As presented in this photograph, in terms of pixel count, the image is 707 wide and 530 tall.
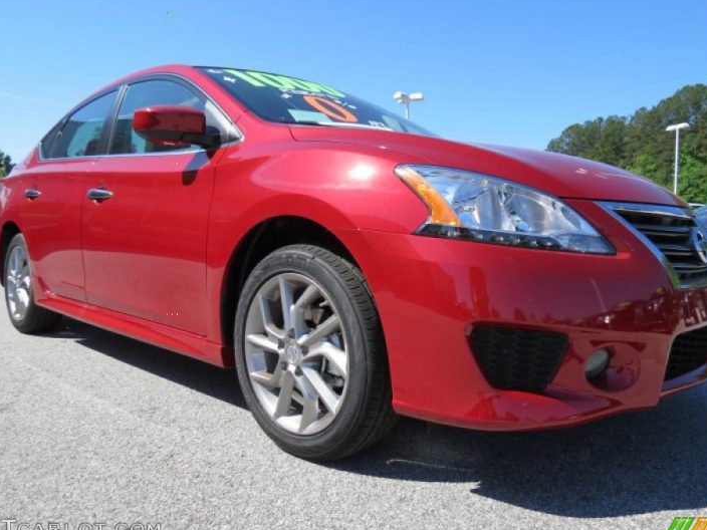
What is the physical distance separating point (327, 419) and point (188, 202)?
43.0 inches

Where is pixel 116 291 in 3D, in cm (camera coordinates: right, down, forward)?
(-115, 13, 302)

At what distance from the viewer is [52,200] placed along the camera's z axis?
3.62m

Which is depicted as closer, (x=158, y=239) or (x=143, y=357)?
(x=158, y=239)

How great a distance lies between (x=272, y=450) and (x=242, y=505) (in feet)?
1.34

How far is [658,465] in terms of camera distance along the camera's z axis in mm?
2046

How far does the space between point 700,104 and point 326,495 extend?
87.5 m

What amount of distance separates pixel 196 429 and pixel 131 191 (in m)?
1.16

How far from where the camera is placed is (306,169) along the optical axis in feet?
6.93

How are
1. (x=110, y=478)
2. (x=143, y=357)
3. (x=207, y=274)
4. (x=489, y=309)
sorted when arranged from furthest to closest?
(x=143, y=357) → (x=207, y=274) → (x=110, y=478) → (x=489, y=309)

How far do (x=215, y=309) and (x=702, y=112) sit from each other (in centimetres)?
8567

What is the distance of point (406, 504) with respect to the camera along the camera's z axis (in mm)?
1825

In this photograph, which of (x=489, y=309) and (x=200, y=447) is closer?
(x=489, y=309)

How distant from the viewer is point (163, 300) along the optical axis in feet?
8.88

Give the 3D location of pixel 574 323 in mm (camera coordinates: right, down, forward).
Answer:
(620, 164, 1713)

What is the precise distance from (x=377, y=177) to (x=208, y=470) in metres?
1.12

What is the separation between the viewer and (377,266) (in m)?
1.88

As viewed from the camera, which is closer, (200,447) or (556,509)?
(556,509)

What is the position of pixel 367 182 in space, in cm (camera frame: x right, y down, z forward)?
(4, -26, 194)

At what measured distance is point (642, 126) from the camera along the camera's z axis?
78.9 meters

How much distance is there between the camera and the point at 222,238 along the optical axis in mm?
2371

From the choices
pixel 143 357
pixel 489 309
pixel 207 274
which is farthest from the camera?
pixel 143 357

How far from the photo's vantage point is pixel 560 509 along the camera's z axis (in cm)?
178
